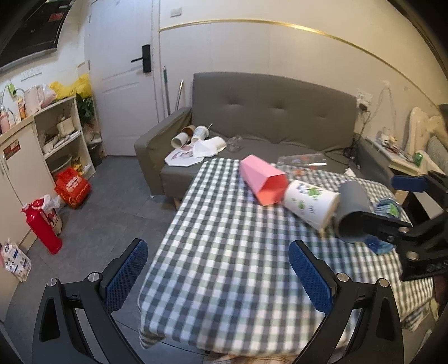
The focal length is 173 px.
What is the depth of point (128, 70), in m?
1.04
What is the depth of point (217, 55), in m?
0.91
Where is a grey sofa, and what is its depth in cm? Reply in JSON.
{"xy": [266, 112], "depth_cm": 98.2}
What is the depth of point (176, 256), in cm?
21.9
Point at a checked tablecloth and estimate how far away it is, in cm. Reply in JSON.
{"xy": [224, 251], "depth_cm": 22.6}
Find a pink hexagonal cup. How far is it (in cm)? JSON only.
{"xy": [263, 182], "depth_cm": 27.1}
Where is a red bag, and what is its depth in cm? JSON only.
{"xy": [72, 187], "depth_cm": 94.7}
